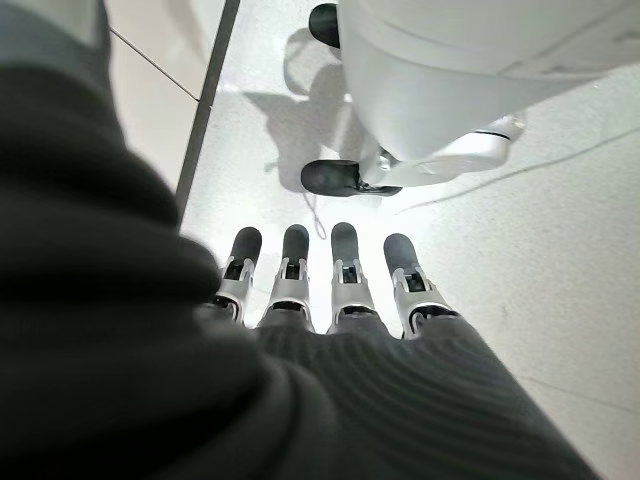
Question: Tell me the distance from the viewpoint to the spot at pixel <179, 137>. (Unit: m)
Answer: 0.436 m

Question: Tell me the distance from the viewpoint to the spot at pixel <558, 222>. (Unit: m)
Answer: 0.476 m

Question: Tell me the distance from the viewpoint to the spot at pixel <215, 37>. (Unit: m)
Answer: 0.469 m

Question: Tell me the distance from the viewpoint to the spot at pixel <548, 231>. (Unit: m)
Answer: 0.478 m

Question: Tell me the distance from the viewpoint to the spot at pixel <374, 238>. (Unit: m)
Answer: 0.519 m

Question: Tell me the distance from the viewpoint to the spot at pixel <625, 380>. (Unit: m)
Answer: 0.472 m

